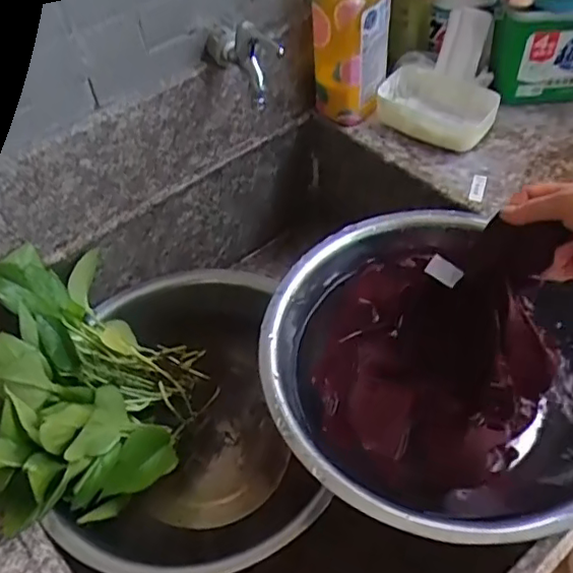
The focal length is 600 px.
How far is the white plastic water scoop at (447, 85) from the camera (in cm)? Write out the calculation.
Edge pixels: (462, 6), (461, 152)
Real span ≈ 19.2 cm
Apparent span = √((462 - 461)² + (152 - 6)²) = 146 px
Depth = focal length · real span / apparent span = 600 · 19.2 / 146 = 78.9 cm
